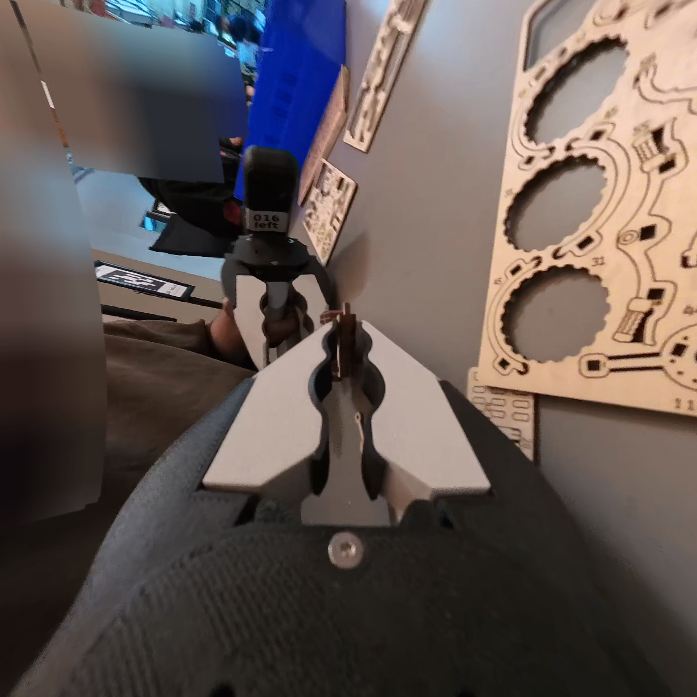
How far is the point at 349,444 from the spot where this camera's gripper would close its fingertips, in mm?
108

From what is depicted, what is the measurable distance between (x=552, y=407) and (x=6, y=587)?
356 mm

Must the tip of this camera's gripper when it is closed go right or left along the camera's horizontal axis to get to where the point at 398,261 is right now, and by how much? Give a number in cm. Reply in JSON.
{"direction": "right", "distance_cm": 3.4}

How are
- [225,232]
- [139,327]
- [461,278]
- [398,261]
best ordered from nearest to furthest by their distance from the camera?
1. [461,278]
2. [398,261]
3. [139,327]
4. [225,232]

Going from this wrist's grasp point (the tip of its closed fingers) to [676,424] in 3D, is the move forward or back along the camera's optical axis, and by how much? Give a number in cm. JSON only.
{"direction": "back", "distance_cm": 8.0}

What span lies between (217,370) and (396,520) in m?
0.337

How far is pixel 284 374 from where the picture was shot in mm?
96

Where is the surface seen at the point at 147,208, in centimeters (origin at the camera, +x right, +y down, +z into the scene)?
(-310.8, -216.6, 451.5)

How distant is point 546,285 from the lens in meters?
0.107

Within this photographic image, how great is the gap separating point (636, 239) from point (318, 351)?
101 millimetres

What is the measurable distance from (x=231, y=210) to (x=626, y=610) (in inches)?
49.25

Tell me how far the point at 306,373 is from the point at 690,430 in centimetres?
10.1

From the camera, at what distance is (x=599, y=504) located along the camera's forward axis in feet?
0.275

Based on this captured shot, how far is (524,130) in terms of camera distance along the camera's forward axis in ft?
0.397

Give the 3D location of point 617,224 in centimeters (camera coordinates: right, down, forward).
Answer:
(8.1, -3.7, 8.8)

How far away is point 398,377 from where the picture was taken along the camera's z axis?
95 mm

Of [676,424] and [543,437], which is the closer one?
[676,424]

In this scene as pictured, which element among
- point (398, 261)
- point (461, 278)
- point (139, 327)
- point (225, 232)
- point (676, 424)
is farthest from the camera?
point (225, 232)

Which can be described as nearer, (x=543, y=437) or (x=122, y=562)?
(x=122, y=562)

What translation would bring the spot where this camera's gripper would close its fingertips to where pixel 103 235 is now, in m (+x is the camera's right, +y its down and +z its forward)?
(-3.203, -1.469, 3.672)

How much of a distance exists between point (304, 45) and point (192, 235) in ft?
3.384

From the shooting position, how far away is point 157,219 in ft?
14.601

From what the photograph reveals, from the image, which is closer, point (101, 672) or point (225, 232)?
point (101, 672)

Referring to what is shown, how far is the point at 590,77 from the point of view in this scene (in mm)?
105

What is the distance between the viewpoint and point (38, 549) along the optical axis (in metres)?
0.222

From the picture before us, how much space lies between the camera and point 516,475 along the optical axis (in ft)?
0.218

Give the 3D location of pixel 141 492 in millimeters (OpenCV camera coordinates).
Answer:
(-44, 31, 62)
